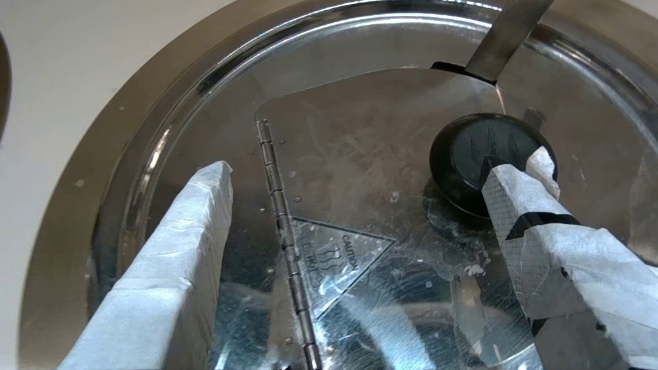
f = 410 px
- From the viewpoint of this shot, is the knob at x=482, y=149 under 10 cm away? (Y/N)
- N.
- Please report the distance between the lens and the surface at x=385, y=307. Give it in centimetres.
- 14.3 cm.
- Is the surface at x=584, y=71 at a shallower depth than the surface at x=605, y=355? (Y/N)
- N.
